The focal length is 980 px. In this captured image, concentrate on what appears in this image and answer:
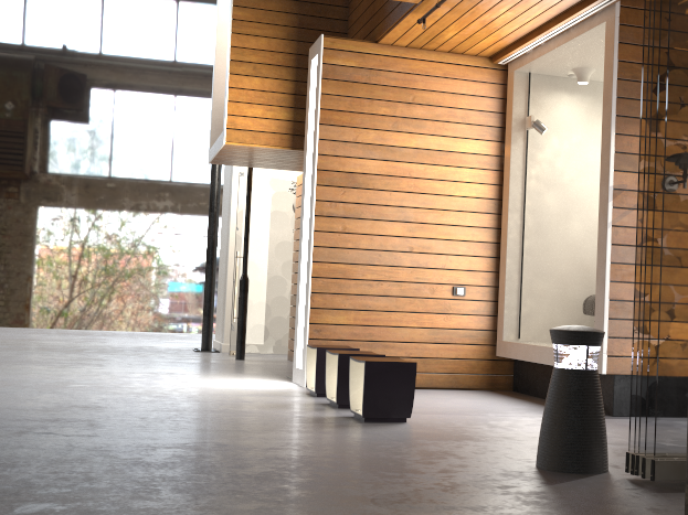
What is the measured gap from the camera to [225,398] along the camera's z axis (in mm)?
7301

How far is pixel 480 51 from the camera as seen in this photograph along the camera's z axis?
874 cm

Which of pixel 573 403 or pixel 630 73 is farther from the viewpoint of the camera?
pixel 630 73

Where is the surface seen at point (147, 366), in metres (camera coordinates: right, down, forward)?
(-1.99, 1.11, 10.10)

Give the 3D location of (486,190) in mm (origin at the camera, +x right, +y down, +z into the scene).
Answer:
(1307, -618, 8899)

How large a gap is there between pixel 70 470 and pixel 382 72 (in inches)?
212

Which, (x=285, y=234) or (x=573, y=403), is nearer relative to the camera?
(x=573, y=403)

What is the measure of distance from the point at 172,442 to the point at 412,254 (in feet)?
13.4

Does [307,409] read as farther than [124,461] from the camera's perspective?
Yes

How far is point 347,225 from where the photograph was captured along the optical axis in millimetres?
8589

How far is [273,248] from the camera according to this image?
12.8 meters

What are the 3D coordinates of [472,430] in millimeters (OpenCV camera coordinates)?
(789, 1068, 5979)

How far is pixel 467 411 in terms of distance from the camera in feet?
23.1

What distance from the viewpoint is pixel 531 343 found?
835cm

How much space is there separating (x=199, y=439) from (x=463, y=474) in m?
1.52

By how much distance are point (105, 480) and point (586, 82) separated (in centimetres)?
605

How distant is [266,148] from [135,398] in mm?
3428

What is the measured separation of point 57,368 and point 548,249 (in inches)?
185

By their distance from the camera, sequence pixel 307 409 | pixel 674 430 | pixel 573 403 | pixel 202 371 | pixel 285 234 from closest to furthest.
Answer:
pixel 674 430 < pixel 573 403 < pixel 307 409 < pixel 202 371 < pixel 285 234

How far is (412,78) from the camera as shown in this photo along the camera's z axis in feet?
28.8

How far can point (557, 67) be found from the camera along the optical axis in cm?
859

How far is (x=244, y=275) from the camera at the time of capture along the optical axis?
11.8m

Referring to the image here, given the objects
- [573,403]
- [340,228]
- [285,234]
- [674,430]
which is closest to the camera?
[674,430]
